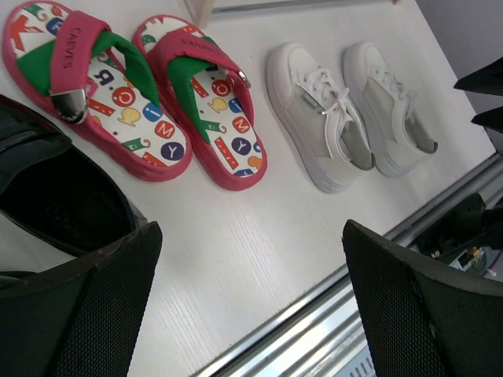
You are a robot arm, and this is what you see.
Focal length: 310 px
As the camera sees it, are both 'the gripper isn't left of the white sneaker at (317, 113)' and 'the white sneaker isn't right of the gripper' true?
no

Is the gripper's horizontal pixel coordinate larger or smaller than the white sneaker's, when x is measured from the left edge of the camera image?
smaller

